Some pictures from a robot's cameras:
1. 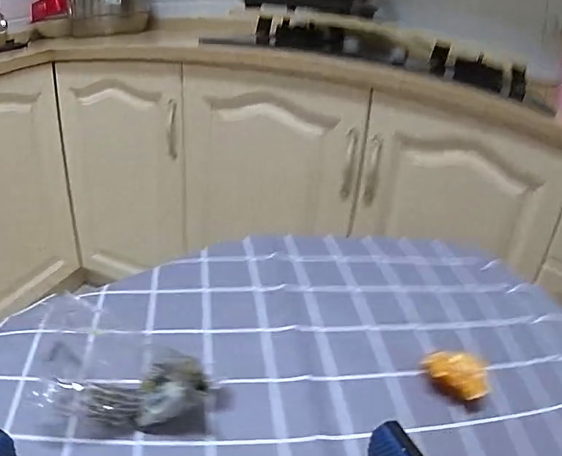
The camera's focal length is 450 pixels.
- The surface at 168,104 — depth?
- About 38.8 inches
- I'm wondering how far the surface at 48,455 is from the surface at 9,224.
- About 41.7 inches
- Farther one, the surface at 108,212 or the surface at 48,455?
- The surface at 108,212
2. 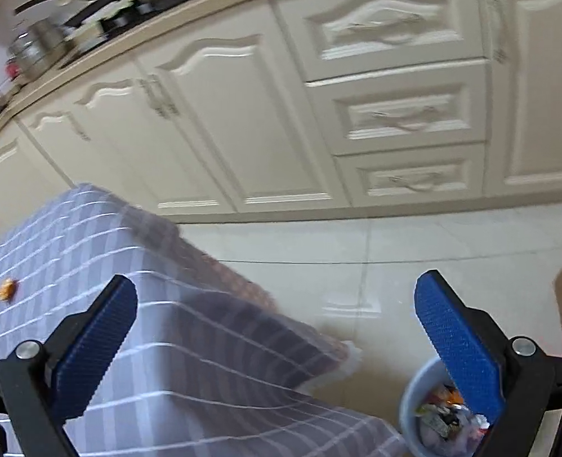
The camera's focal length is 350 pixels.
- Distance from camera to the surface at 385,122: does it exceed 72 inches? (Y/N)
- N
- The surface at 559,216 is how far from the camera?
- About 32.3 inches
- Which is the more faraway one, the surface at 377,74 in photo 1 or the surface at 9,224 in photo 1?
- The surface at 9,224 in photo 1
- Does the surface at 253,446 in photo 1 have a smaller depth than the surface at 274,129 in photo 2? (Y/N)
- Y
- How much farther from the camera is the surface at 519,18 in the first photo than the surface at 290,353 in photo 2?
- 27.4 inches
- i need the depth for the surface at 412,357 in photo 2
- About 31.9 inches
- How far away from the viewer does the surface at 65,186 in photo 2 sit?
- About 54.3 inches
